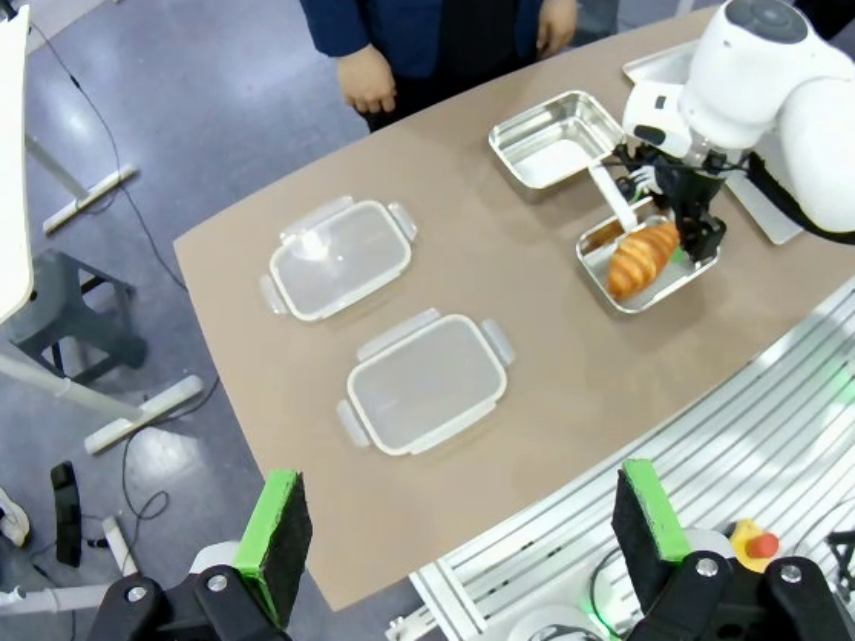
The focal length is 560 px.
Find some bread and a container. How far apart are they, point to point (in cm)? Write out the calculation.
Bread: at (641, 256), depth ≈ 62.5 cm
Container: at (429, 378), depth ≈ 71.0 cm
Difference in the image plane ≈ 29.1 cm
Depth difference = 71.0 - 62.5 = 8.5 cm
Total distance = sqrt(difference in the image plane^2 + depth difference^2) = sqrt(29.1^2 + 8.5^2) = 30.3 cm
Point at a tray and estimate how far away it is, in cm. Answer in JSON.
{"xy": [596, 244], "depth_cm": 74.3}
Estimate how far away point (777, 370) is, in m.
0.840
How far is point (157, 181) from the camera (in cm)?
188.9
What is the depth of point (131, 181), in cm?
189.9
